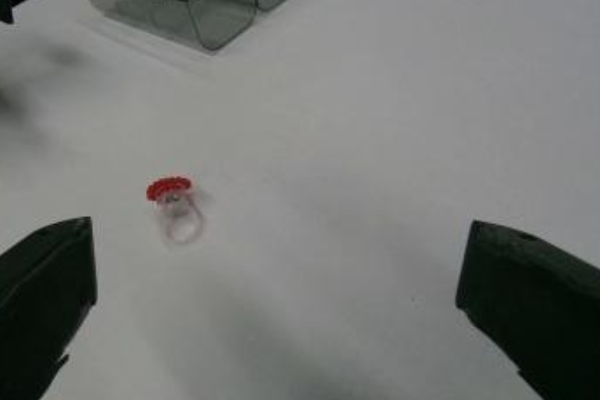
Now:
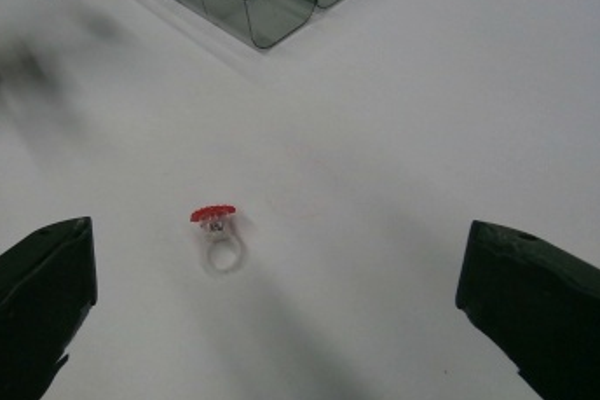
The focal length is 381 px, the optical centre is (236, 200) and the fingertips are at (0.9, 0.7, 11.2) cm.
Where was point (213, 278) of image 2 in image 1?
[173, 251]
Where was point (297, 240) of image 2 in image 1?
[254, 203]
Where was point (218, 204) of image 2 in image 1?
[171, 176]
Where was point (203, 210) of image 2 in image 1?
[157, 184]
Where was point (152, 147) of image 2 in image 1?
[112, 146]
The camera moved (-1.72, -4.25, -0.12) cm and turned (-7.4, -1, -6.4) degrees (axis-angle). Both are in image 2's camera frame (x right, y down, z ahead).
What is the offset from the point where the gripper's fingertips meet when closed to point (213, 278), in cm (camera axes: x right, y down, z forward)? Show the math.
In image 1: (173, 251)
Lens distortion: small
Without the rotation = (173, 251) rotated by (7.4, 1, 6.4) degrees = (178, 195)
Shift in y = 195 - 278 = -83 px
Pixels from centre = 195 - 200 = -5 px
Depth = (focal length × move down - pixels from centre × move ahead) / shift = (381 × (-4.25) - (-5) × (-0.12)) / (-83) = (-1619.25 - 0.6) / (-83) = -1619.85 / (-83) = 19.5 cm
Right of the camera = (x - centre x) × depth / focal length = (213 - 236) × 19.5 / 381 = -1.2 cm
Down from the camera = (y - centre y) × depth / focal length = (278 - 200) × 19.5 / 381 = 4.0 cm
From the fingertips = (right, down, depth) - fingertips = (-1.2, 4.0, 19.5) - (0.9, 0.7, 11.2) = (-2.1, 3.3, 8.3) cm
Between the fingers? no
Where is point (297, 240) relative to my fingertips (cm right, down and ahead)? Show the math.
In image 1: (254, 203)
Lens distortion: small
Without the rotation = (254, 203) rotated by (7.4, 1, 6.4) degrees = (263, 156)
Shift in y = 156 - 240 = -84 px
Pixels from centre = 156 - 200 = -44 px
Depth = (focal length × move down - pixels from centre × move ahead) / shift = (381 × (-4.25) - (-44) × (-0.12)) / (-84) = (-1619.25 - 5.28) / (-84) = -1624.53 / (-84) = 19.3 cm
Right of the camera = (x - centre x) × depth / focal length = (297 - 236) × 19.3 / 381 = 3.1 cm
Down from the camera = (y - centre y) × depth / focal length = (240 - 200) × 19.3 / 381 = 2.0 cm
From the fingertips = (right, down, depth) - fingertips = (3.1, 2.0, 19.3) - (0.9, 0.7, 11.2) = (2.2, 1.3, 8.1) cm
Between the fingers? no
